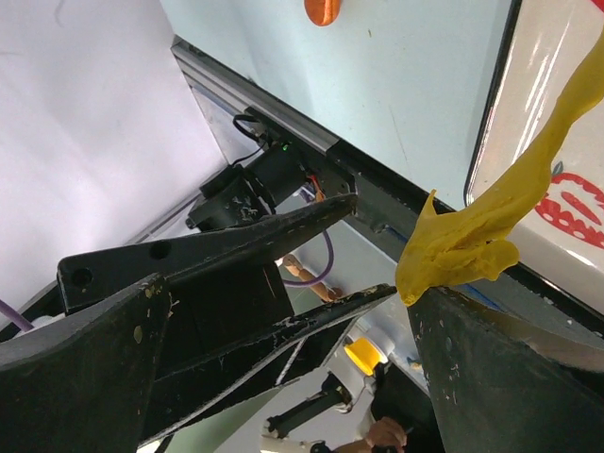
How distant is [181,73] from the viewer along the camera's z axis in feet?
2.225

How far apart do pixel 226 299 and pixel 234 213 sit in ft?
0.875

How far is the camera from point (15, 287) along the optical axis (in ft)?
2.310

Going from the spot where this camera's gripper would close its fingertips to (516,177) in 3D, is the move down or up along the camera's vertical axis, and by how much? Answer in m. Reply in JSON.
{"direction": "up", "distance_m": 0.032}

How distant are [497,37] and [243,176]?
30.9 cm

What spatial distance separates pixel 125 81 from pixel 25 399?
2.156 feet

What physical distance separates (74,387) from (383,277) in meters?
0.507

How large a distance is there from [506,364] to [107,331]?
0.088m

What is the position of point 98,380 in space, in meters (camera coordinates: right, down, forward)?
(-0.046, 0.035, 0.090)

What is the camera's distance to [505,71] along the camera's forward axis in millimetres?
197

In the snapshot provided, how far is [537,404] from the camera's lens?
0.072 metres

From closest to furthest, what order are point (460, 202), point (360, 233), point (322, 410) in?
point (460, 202) → point (360, 233) → point (322, 410)

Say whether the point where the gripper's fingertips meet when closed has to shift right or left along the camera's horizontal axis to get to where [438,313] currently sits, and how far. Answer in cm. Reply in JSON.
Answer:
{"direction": "right", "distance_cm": 4.4}

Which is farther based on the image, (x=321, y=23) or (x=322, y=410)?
(x=322, y=410)

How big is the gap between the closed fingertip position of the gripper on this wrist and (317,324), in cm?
2.1

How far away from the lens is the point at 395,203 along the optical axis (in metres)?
0.399

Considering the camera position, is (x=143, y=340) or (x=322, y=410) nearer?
(x=143, y=340)

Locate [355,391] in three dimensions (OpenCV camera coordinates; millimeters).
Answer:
(139, 433, 1068)

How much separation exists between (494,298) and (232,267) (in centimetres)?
28.9

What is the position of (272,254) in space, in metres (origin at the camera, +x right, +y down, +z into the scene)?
(-0.013, 0.012, 0.179)

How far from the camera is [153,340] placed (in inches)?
4.97

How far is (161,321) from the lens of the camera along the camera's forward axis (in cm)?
13.5

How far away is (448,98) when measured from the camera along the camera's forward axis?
261 millimetres

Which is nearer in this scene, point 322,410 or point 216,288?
point 216,288

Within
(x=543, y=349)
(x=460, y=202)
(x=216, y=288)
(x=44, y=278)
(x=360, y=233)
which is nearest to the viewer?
(x=543, y=349)

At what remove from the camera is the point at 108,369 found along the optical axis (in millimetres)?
95

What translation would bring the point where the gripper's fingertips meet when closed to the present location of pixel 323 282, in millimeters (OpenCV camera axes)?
(49, 99, 702)
